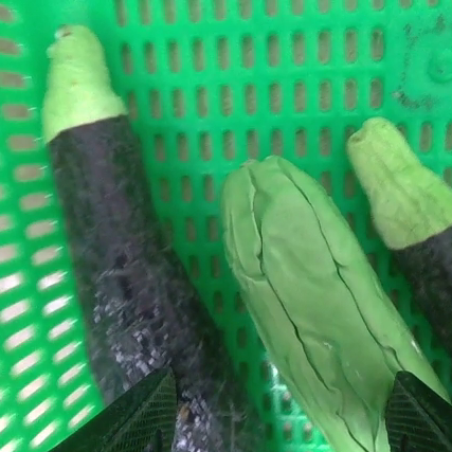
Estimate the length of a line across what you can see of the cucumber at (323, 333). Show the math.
True span ≈ 3.5 cm
Edges: (273, 364), (387, 296)
Span in pixels = sqrt((387 - 273)^2 + (364 - 296)^2) = 133 px
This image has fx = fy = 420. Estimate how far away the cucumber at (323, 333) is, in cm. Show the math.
Distance from the camera = focal length * true span / span in pixels = 420 * 3.5 / 133 = 11.1 cm
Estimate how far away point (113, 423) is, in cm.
7.3
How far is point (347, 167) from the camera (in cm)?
11.4
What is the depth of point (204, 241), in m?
0.12
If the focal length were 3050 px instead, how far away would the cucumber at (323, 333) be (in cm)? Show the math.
Distance from the camera = focal length * true span / span in pixels = 3050 * 3.5 / 133 = 80.3 cm
